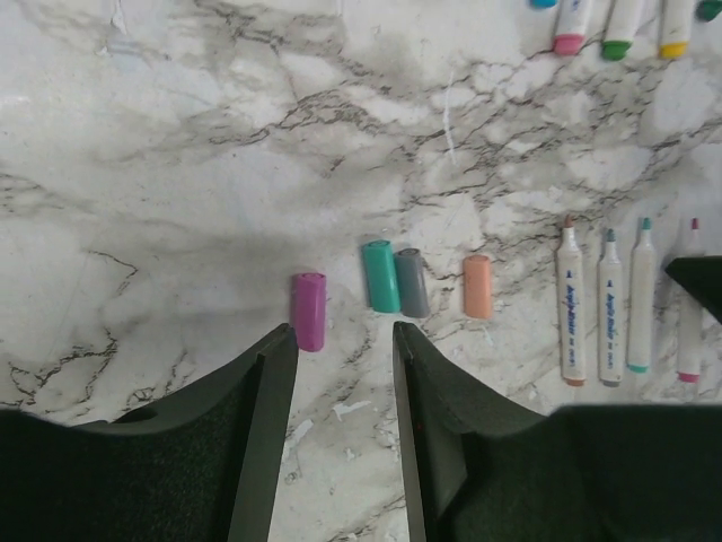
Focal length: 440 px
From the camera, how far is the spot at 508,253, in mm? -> 233 mm.
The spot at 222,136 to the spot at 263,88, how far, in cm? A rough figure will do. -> 2 cm.
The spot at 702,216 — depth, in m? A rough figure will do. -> 0.32 m.
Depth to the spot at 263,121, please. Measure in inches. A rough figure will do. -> 6 in.
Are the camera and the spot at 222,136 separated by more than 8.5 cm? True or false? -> True.
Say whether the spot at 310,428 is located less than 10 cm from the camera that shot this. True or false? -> False.
